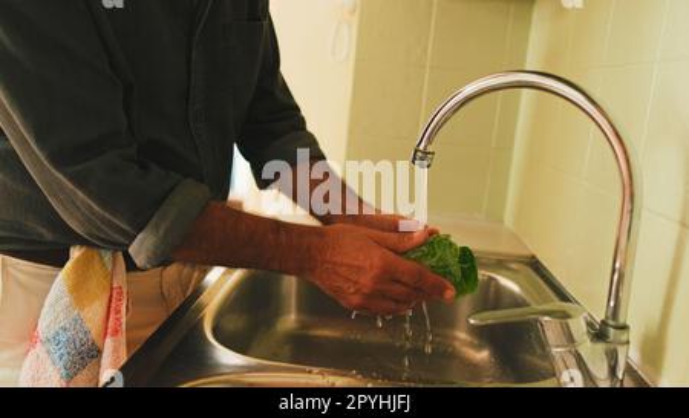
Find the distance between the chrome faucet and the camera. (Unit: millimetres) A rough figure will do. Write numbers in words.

eight hundred three millimetres

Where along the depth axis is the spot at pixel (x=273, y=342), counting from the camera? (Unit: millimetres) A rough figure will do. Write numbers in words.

one thousand thirty-five millimetres

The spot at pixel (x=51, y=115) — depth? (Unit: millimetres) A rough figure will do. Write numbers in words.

seven hundred thirty-four millimetres

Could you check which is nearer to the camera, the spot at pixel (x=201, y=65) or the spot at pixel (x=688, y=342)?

the spot at pixel (x=688, y=342)

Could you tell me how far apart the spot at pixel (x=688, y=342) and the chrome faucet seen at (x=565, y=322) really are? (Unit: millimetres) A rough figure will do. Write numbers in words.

one hundred fourteen millimetres

